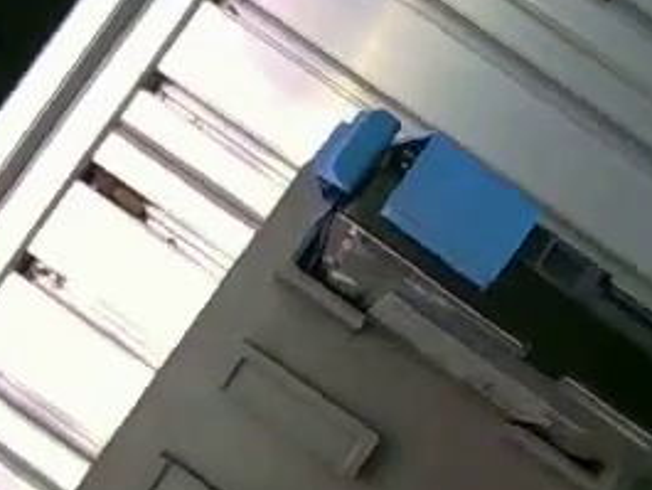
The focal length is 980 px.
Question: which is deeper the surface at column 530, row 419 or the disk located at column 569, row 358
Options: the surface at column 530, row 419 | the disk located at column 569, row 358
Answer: the surface at column 530, row 419

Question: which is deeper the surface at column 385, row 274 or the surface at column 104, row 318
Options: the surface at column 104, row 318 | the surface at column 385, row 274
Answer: the surface at column 104, row 318

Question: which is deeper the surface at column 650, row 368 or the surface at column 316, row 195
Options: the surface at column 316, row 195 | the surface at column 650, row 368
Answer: the surface at column 316, row 195

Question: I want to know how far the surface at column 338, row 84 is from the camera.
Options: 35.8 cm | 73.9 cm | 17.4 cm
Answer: 35.8 cm

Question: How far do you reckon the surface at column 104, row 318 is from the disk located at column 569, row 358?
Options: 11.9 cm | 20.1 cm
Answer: 20.1 cm

